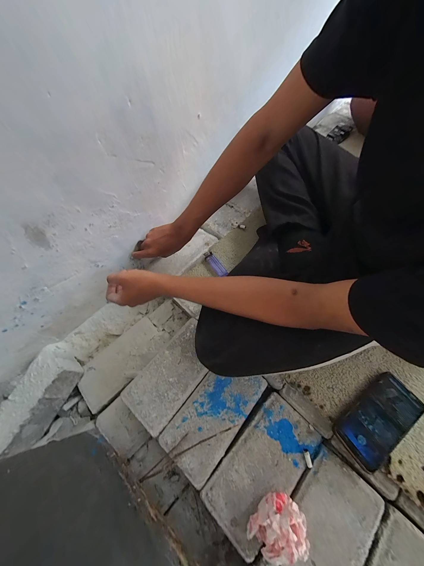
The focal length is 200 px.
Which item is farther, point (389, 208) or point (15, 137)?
point (389, 208)

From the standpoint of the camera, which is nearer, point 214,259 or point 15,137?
point 15,137

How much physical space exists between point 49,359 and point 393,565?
27.27 inches

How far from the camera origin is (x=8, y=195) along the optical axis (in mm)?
279

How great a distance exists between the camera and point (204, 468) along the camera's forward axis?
1.119 ft

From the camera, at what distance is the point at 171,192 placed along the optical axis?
480 millimetres

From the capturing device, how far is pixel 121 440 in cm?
40.2

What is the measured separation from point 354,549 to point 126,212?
68.2cm

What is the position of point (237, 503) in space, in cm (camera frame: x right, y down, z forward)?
(4.1, 35.2, 31.8)

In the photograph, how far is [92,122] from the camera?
29.3 centimetres

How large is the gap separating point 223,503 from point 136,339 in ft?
1.137

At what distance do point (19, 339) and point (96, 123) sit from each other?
0.445 metres

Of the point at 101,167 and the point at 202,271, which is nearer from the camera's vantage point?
the point at 101,167

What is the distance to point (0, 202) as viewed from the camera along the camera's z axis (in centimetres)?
27.8

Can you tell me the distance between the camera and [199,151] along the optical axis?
47.0 centimetres

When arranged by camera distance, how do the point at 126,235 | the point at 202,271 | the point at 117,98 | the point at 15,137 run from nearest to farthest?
the point at 15,137
the point at 117,98
the point at 126,235
the point at 202,271

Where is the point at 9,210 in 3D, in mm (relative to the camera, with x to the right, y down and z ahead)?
(-293, -105, 288)

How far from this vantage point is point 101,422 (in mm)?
423

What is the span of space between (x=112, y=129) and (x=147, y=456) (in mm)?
593

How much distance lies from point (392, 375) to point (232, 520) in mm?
378

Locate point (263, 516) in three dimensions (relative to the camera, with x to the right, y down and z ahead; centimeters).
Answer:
(7.3, 33.2, 28.3)

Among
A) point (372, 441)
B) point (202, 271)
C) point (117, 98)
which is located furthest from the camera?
point (202, 271)

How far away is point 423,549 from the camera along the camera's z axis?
11.84 inches
